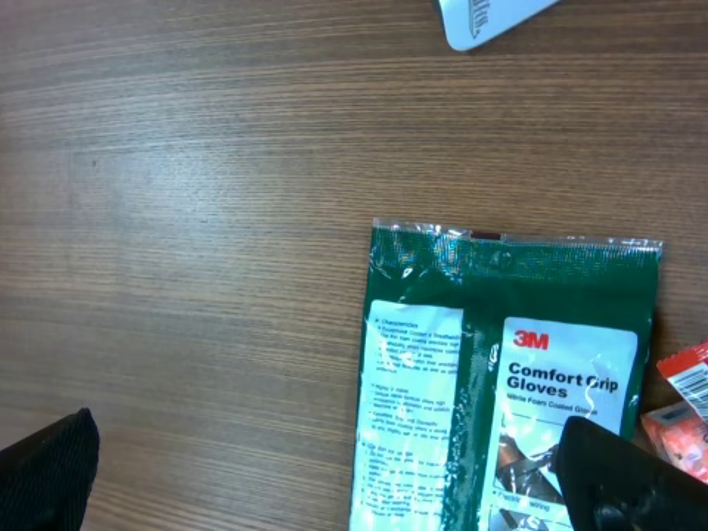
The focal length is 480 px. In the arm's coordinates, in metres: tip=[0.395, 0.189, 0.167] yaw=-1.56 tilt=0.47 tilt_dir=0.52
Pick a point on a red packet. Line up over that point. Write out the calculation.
Red packet: pixel (701, 373)
Where the gripper would land: (403, 323)
Offset right in the image ≈ 0.129 m
Offset up in the image ≈ -0.013 m
Image right, in the arm's axes = (cos(yaw), sin(yaw)) = (cos(-1.56), sin(-1.56)) = (0.011, -1.000)
Image up, in the arm's axes = (-sin(yaw), cos(yaw)) = (1.000, 0.011)
Move = offset right · image right + offset up · image up = 0.129 · (0.011, -1.000) + (-0.013) · (1.000, 0.011) = (-0.012, -0.129) m
New position = tip + move = (0.395, 0.189) + (-0.012, -0.129) = (0.383, 0.060) m
Distance to move = √((-0.012)² + (-0.129)²) = 0.130 m
Lined up before the move (within 0.02 m)? 0.130 ≥ 0.02, so no
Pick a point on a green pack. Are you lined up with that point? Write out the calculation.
Green pack: pixel (511, 317)
Where the gripper would land: (403, 323)
Offset right in the image ≈ 0.053 m
Offset up in the image ≈ 0.005 m
Image right, in the arm's axes = (cos(yaw), sin(yaw)) = (cos(-1.56), sin(-1.56)) = (0.011, -1.000)
Image up, in the arm's axes = (-sin(yaw), cos(yaw)) = (1.000, 0.011)
Move = offset right · image right + offset up · image up = 0.053 · (0.011, -1.000) + 0.005 · (1.000, 0.011) = (0.006, -0.053) m
New position = tip + move = (0.395, 0.189) + (0.006, -0.053) = (0.401, 0.136) m
Distance to move = √(0.006² + (-0.053)²) = 0.053 m
Lined up (within 0.02 m)? 0.053 ≥ 0.02, so no
